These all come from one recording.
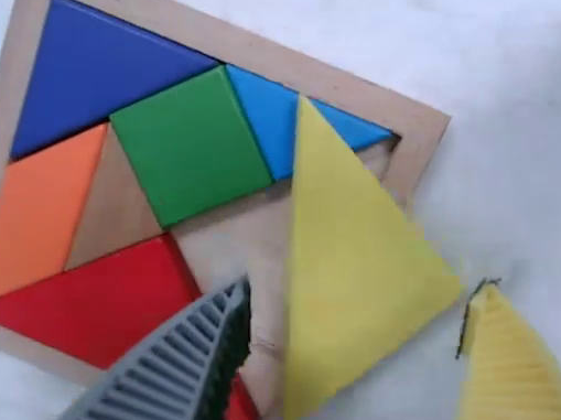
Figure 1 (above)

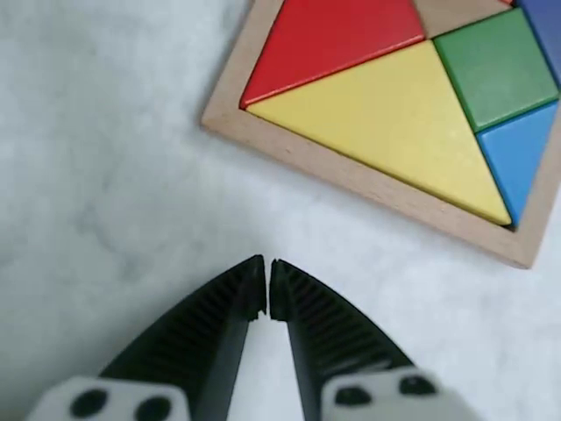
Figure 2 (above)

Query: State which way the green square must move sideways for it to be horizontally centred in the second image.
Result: left
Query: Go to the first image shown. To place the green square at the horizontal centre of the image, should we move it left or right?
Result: right
